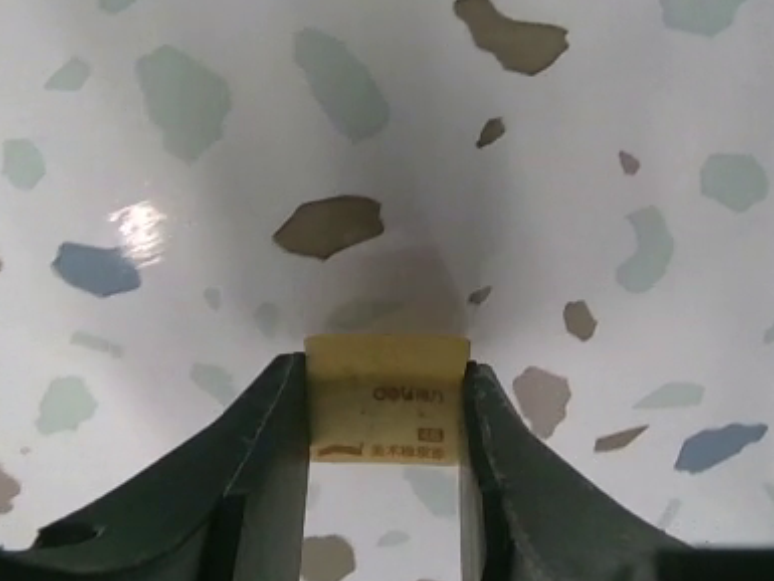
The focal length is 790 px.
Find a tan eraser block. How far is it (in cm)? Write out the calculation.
Position in the image: (382, 389)
Edges: (388, 334), (388, 461)
Apparent span = 461 − 334 = 127 px
Physical span ≈ 2.3 cm
Distance = focal length × physical span / apparent span = 790 × 2.3 / 127 = 14.3 cm
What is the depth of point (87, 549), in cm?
6.4
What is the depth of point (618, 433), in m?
0.175
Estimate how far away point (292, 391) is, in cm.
12.0
